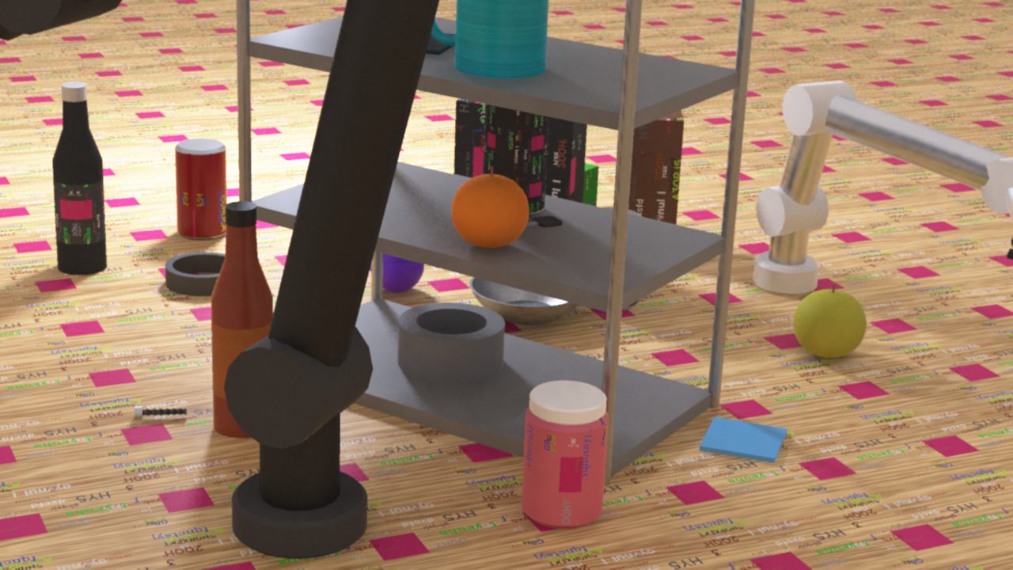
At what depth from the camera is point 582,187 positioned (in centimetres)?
224.1

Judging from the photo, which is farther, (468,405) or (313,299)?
(468,405)

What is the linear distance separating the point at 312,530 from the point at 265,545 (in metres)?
0.044

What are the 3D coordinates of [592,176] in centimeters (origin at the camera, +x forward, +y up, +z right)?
(239.8, 14.7, 11.7)

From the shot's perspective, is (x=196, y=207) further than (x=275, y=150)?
No

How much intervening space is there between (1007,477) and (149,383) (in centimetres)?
88.0

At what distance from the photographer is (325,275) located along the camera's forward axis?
1.436 meters

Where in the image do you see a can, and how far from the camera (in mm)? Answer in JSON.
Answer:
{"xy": [201, 188], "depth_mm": 2265}

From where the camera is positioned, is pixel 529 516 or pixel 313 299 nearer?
pixel 313 299

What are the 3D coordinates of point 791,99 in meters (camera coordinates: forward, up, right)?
(2.101, 0.222, 0.341)

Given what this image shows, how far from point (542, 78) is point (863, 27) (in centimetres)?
227.6

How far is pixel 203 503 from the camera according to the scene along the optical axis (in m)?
1.602

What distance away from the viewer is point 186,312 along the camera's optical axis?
6.727 ft

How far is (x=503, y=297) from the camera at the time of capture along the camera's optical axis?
2.114 meters

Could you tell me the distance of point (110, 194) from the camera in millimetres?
2465

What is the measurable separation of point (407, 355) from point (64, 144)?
1.804ft

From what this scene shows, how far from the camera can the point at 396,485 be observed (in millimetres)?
1652

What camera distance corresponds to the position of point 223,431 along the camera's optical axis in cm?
173.8
